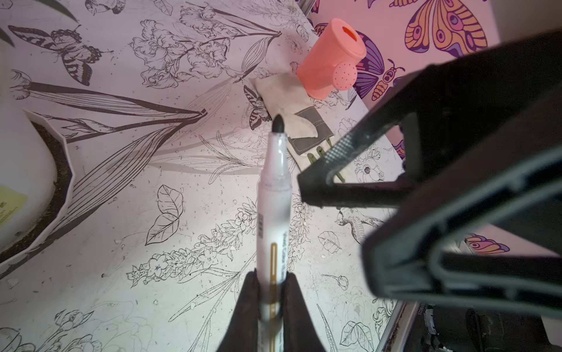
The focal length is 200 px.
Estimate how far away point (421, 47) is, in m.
0.475
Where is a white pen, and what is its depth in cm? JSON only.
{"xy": [274, 186], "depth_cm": 7.6}
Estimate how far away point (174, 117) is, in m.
0.284
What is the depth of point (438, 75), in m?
0.091
